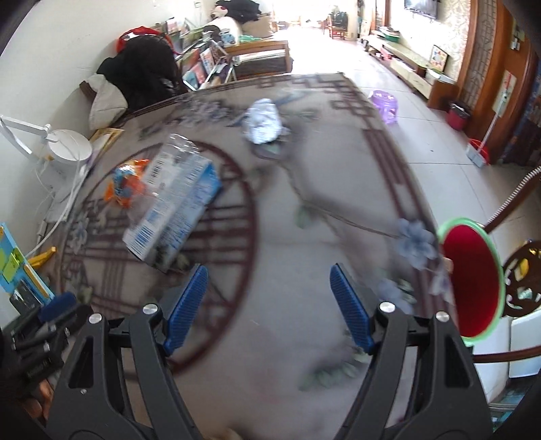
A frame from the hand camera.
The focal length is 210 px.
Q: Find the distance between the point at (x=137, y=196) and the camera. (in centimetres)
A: Approximately 24.8 centimetres.
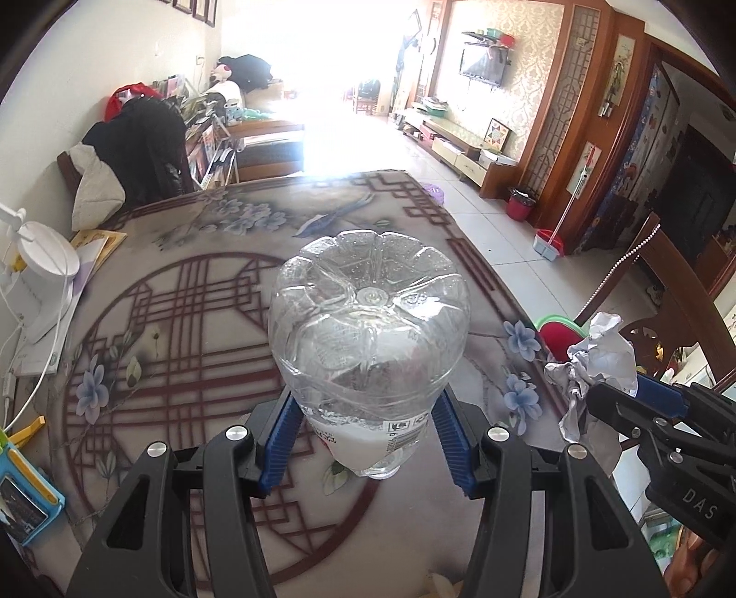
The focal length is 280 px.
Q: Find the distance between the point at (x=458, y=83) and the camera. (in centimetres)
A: Approximately 242.7 centimetres.
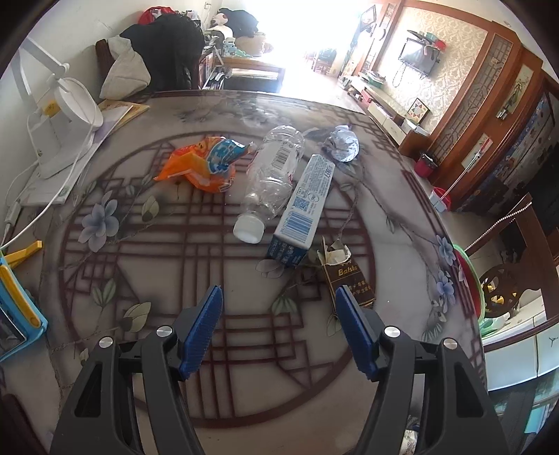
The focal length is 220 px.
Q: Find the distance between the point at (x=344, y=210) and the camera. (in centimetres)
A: Approximately 30.6 centimetres.
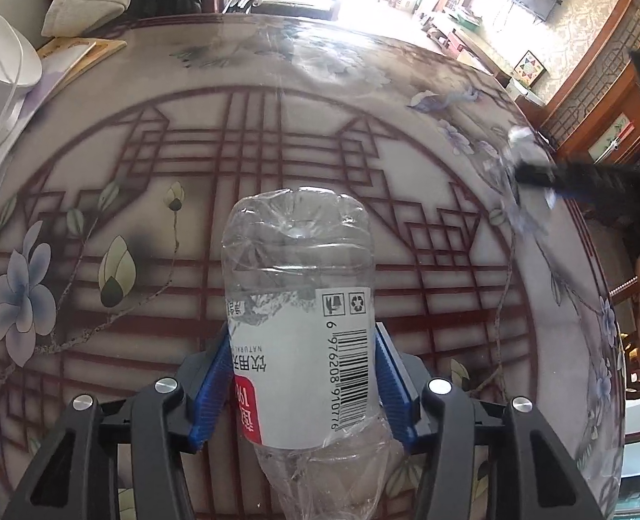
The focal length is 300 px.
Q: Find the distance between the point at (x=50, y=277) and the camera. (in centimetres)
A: Approximately 12.3 centimetres.
